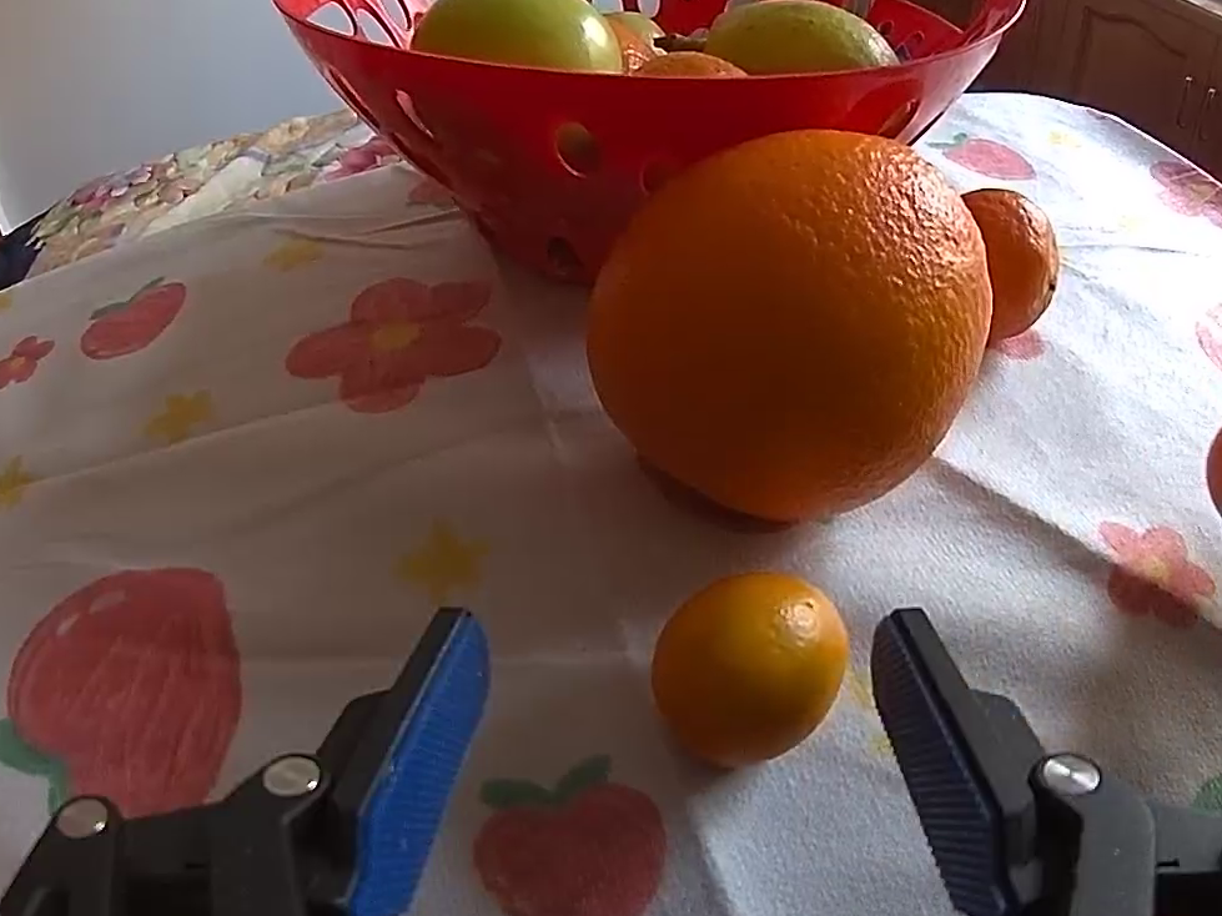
Q: Seen from the camera, does reaching the big orange @ (790, 311) from its right put the hand between the green fruit @ (499, 18) and the big orange @ (790, 311)?
A: no
Q: Does the green fruit @ (499, 18) sit sideways between the yellow fruit @ (749, 665) and the image's right edge?
A: no
Q: When sorting by increasing size, is it an error if the big orange @ (790, 311) comes earlier than the yellow fruit @ (749, 665)?
A: yes
Q: Answer true or false: the yellow fruit @ (749, 665) would be the longer one if set beside the big orange @ (790, 311).
A: false
